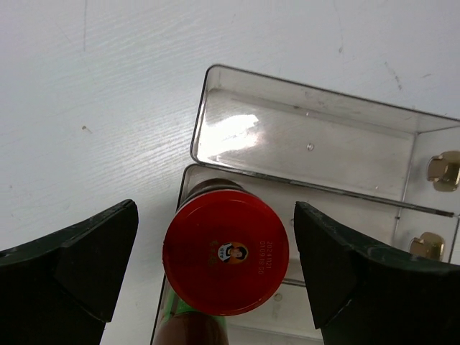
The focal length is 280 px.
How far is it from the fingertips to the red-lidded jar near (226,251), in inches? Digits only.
0.9
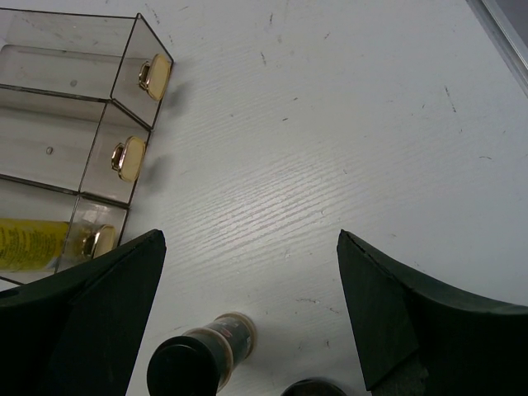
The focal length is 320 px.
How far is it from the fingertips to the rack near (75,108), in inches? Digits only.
11.5
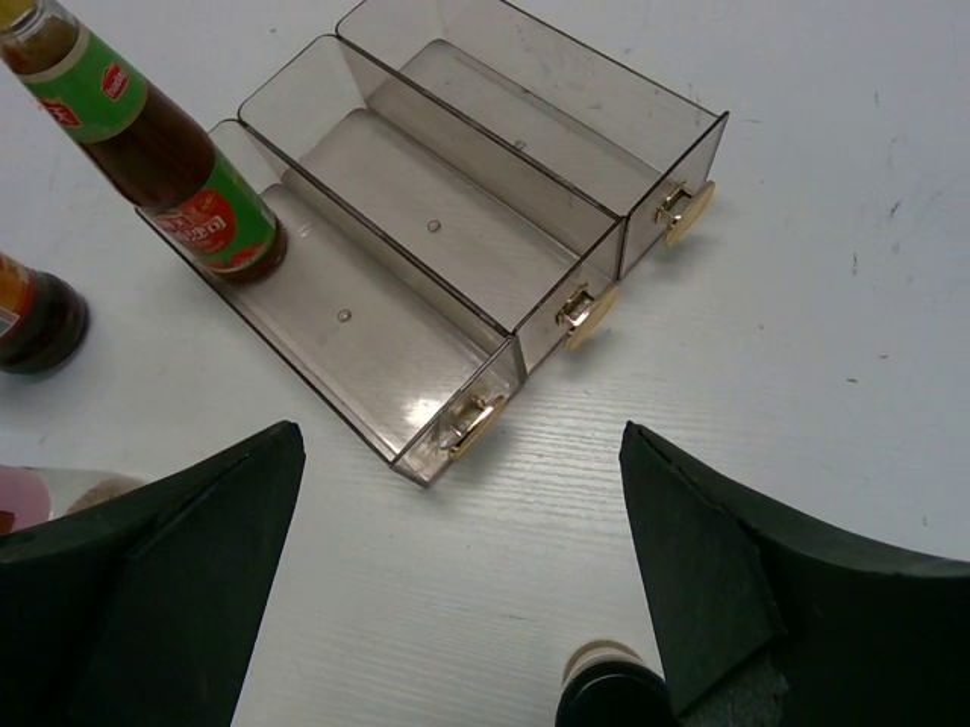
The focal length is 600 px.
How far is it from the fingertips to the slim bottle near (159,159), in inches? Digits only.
8.8
